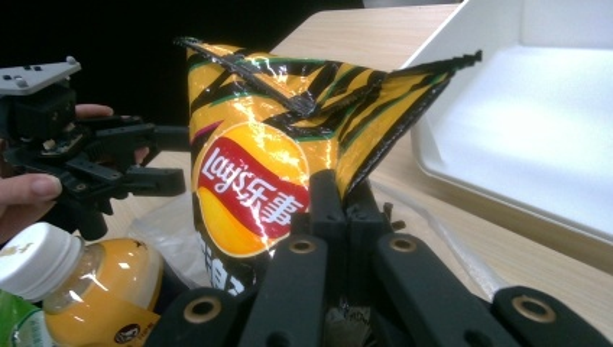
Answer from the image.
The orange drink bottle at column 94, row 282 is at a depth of 14.5 cm.
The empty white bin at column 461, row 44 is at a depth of 28.1 cm.
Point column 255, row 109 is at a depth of 15.9 cm.
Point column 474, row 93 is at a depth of 30.5 cm.
